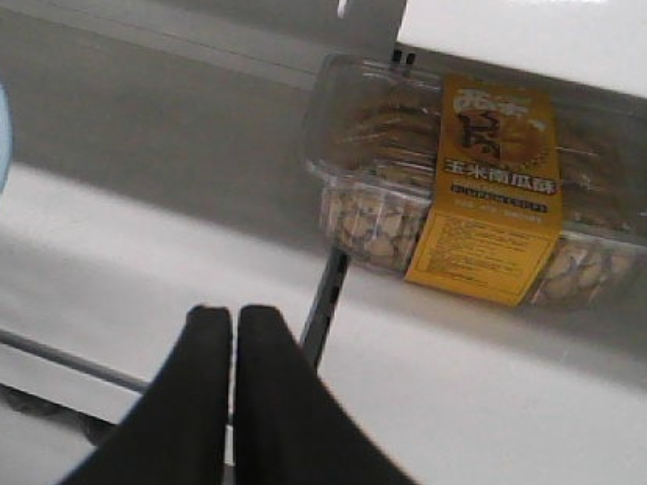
- Where along the depth axis is the yellow label, counting from the camera? In centimetres, please.
= 46.1
- Any idea how wide the yellow label is? In centimetres, please.
= 7.4
